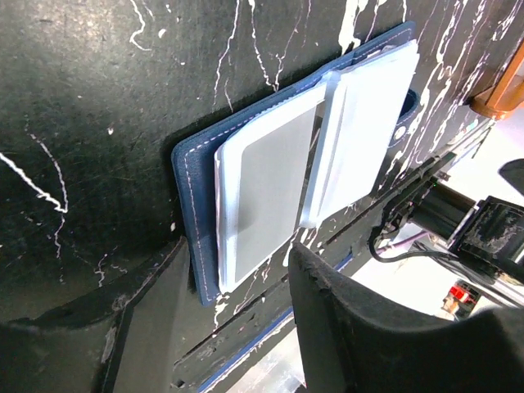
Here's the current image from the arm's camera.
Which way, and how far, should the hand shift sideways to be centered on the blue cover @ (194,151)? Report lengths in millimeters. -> left 13
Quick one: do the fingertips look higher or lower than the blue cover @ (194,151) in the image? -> lower
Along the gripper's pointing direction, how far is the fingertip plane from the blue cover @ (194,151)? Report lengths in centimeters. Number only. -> 0.6
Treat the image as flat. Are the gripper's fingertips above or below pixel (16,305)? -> above
